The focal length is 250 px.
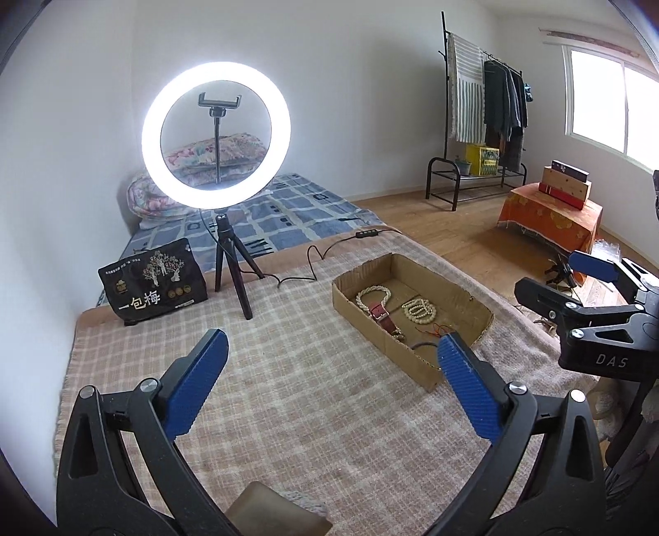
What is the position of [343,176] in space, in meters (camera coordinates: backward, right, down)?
(-1.866, 0.103, -0.637)

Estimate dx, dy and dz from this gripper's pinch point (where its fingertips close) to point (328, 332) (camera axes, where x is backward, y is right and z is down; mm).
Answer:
(-302, -1, 92)

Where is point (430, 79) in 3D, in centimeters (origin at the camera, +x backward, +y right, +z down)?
(-170.4, 89.6, -160.3)

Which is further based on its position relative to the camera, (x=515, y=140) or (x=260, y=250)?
(x=515, y=140)

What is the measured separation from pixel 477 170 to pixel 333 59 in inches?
58.79

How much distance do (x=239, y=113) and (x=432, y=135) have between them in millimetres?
1671

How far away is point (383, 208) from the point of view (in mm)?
1849

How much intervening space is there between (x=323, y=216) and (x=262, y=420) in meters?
0.76

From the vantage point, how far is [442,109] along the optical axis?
6.262 ft

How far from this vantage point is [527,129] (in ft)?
6.39

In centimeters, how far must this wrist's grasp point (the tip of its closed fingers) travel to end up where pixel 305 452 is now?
23.9

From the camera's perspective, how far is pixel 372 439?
0.859 ft

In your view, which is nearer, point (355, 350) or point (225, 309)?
point (355, 350)

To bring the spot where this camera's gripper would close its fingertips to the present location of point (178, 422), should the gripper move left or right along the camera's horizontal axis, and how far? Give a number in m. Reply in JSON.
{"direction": "left", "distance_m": 0.046}

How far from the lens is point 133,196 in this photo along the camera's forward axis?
0.85 metres

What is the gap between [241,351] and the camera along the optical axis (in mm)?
395

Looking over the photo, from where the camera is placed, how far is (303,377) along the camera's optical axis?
0.35 metres

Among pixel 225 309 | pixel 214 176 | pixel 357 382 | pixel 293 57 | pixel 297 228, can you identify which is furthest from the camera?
pixel 293 57

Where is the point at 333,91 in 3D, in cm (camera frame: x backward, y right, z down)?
(-149.6, 2.2, -117.8)

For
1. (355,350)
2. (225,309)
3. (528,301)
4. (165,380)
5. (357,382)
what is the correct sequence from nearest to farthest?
(165,380), (528,301), (357,382), (355,350), (225,309)

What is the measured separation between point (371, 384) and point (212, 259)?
0.57 meters

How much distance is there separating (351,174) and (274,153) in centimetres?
158.2

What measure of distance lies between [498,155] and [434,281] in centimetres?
221.8

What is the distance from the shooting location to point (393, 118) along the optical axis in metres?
1.78

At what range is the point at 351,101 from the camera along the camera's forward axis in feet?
5.21

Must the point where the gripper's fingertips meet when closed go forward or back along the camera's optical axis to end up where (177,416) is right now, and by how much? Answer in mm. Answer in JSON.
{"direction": "back", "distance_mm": 75}

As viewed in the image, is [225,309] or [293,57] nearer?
[225,309]
